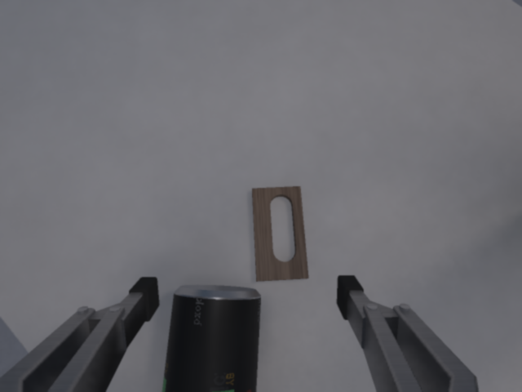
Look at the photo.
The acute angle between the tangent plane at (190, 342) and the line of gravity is 69°.
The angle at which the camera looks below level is 76°.
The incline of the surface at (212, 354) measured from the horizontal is 5°.
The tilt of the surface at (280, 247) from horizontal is 0°.
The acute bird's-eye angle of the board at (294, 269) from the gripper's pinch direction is 87°.
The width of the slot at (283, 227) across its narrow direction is 2.1 centimetres.
